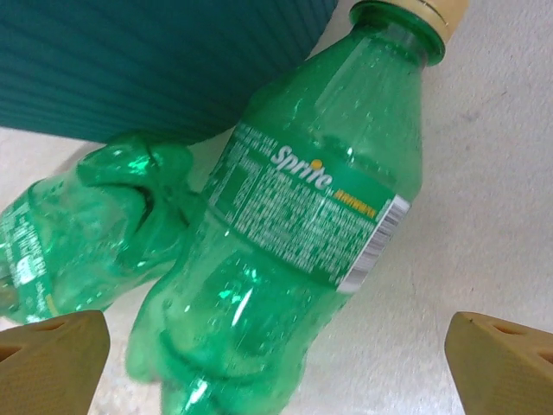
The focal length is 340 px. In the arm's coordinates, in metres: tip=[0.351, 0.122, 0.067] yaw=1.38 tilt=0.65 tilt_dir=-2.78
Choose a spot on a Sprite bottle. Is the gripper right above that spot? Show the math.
Sprite bottle: at (294, 216)
Going straight down, the gripper lands at: (277, 328)
Error right in the picture ~ 0.007 m
Error up in the picture ~ 0.030 m
Picture right, in the arm's axes = (cos(yaw), sin(yaw)) = (cos(1.38), sin(1.38)) = (0.190, 0.982)
Picture up, in the arm's axes = (-sin(yaw), cos(yaw)) = (-0.982, 0.190)
Move = error right * picture right + error up * picture up = 0.007 * (0.190, 0.982) + 0.030 * (-0.982, 0.190) = (-0.028, 0.013) m
New position = tip + move = (0.351, 0.122) + (-0.028, 0.013) = (0.323, 0.135) m
Length of the move = sqrt((-0.028)**2 + 0.013**2) = 0.031 m
Lined up (within 0.02 m)? 0.031 >= 0.02, so no
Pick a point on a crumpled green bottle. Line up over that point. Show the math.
Crumpled green bottle: at (95, 225)
Going straight down, the gripper lands at: (277, 328)
Error right in the picture ~ -0.076 m
Error up in the picture ~ 0.028 m
Picture right, in the arm's axes = (cos(yaw), sin(yaw)) = (cos(1.38), sin(1.38)) = (0.190, 0.982)
Picture up, in the arm's axes = (-sin(yaw), cos(yaw)) = (-0.982, 0.190)
Move = error right * picture right + error up * picture up = -0.076 * (0.190, 0.982) + 0.028 * (-0.982, 0.190) = (-0.042, -0.069) m
New position = tip + move = (0.351, 0.122) + (-0.042, -0.069) = (0.309, 0.053) m
Length of the move = sqrt((-0.042)**2 + (-0.069)**2) = 0.081 m
Lined up to begin with (within 0.02 m)? 0.081 >= 0.02, so no
